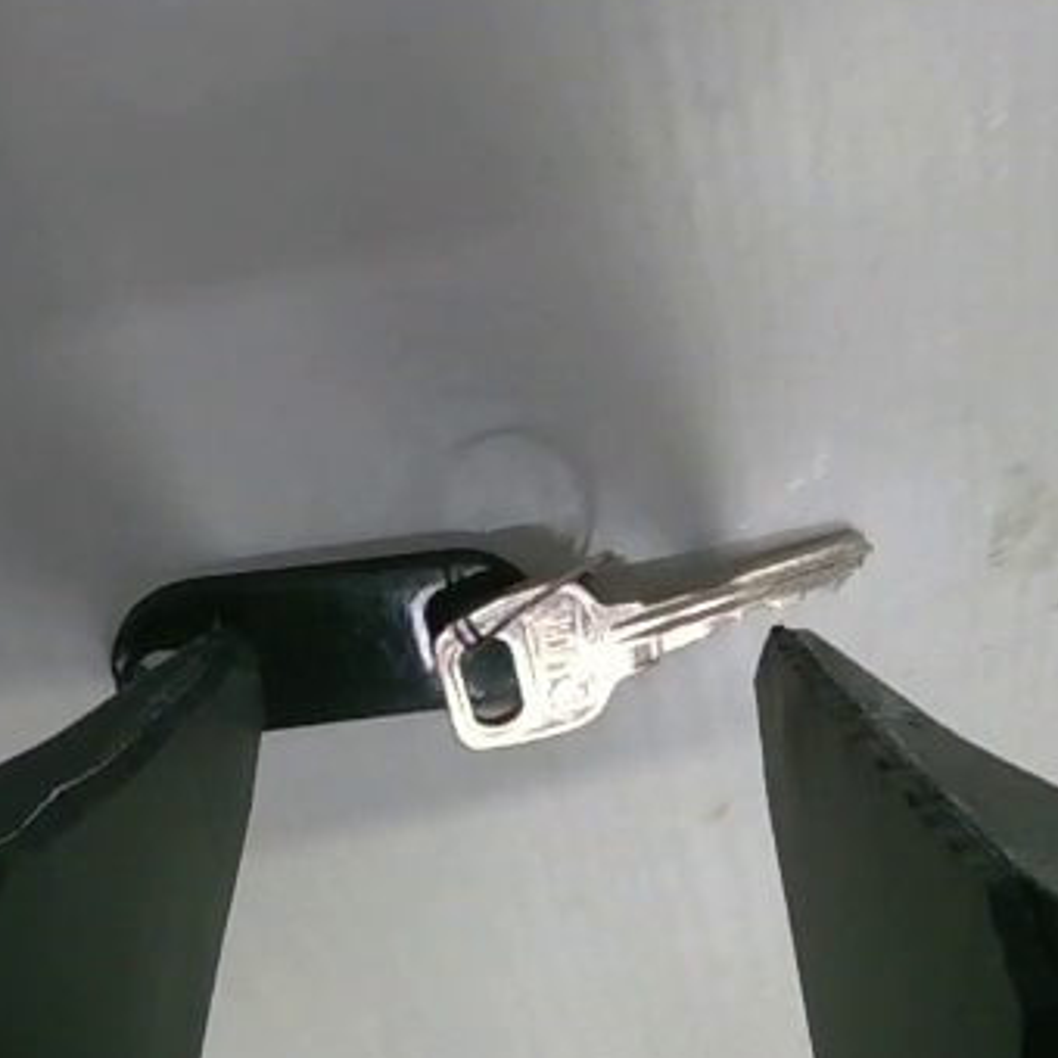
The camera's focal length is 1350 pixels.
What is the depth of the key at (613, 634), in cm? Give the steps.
Real span ≈ 5.3 cm
Edge pixels: (445, 693), (869, 546)
Span in pixels = √((869 − 445)² + (693 − 546)²) = 449 px
Depth = focal length × real span / span in pixels = 1350 × 5.3 / 449 = 15.9 cm
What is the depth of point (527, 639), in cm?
15.2
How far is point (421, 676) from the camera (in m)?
0.155
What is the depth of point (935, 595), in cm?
16.8
